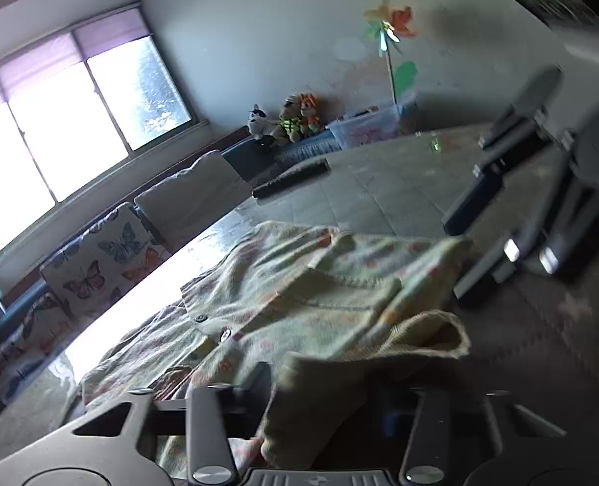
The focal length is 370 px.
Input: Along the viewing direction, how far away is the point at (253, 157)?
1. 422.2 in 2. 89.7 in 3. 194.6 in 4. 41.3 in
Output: 2.
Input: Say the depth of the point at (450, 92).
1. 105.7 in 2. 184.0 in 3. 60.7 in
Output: 3.
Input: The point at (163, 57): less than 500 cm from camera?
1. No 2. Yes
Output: 2.
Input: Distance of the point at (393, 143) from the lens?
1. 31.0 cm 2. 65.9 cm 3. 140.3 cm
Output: 2.
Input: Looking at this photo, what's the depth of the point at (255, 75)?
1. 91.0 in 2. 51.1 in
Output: 1.
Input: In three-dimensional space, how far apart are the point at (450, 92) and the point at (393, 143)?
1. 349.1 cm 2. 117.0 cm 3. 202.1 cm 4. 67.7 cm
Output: 2.
